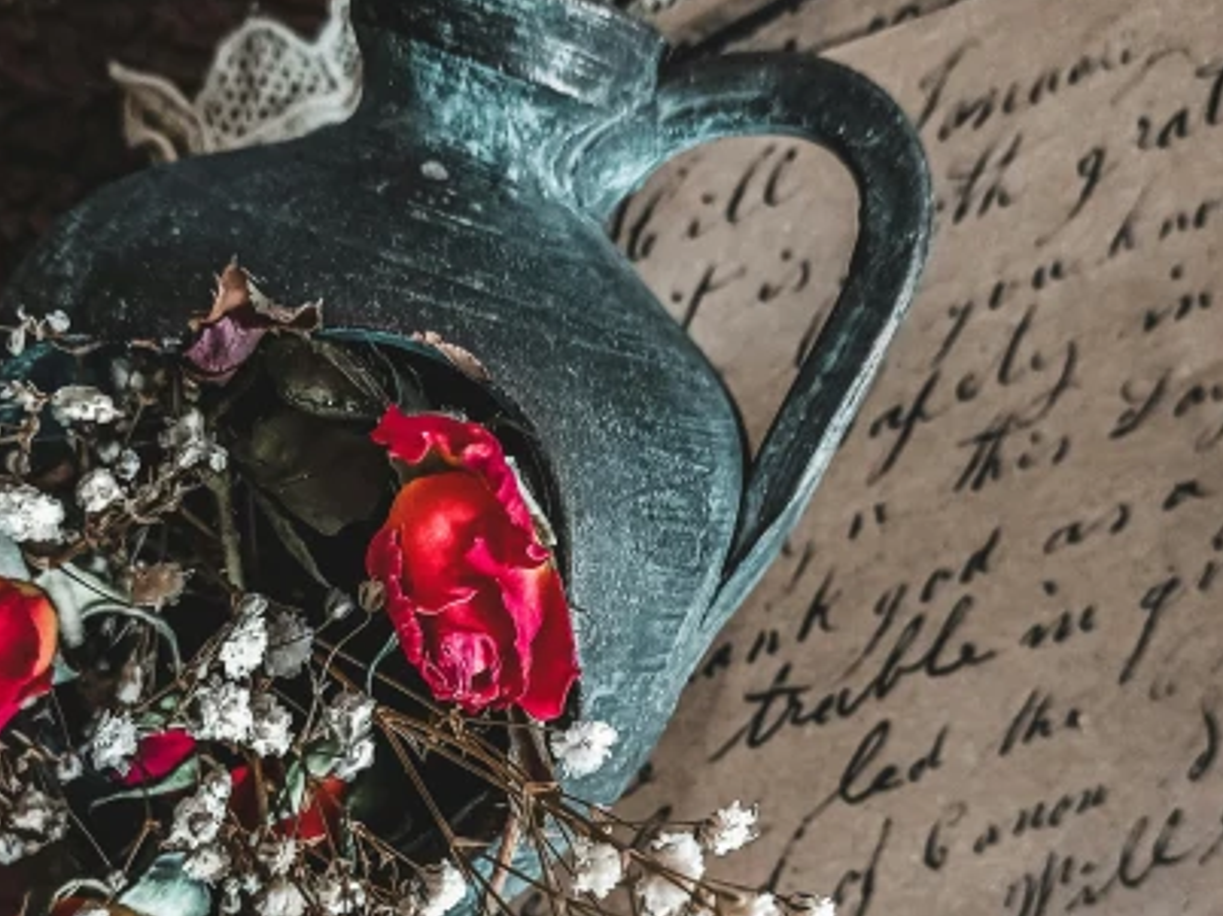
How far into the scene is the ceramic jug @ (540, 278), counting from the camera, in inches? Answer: about 13.9 in
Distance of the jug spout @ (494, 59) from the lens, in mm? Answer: about 354 mm
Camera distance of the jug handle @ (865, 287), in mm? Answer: about 364 mm
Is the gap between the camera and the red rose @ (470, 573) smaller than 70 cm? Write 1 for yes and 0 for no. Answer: 1
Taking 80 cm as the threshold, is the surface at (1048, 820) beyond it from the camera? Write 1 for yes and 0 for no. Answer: 0
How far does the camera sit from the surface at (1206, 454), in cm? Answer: about 42.5 cm
